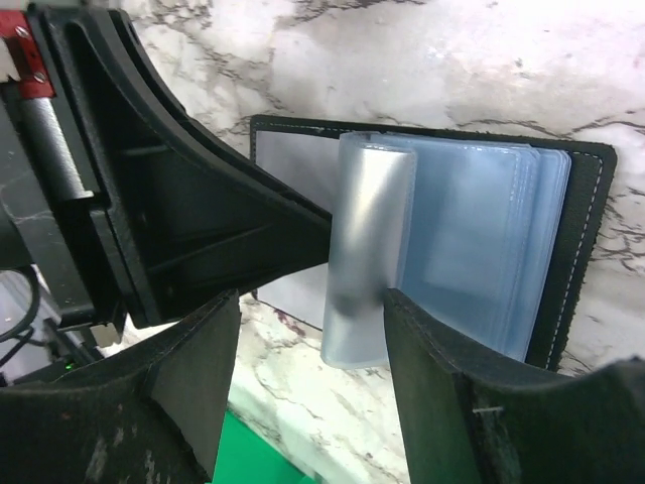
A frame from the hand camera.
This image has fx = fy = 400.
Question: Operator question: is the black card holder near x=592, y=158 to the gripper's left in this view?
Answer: no

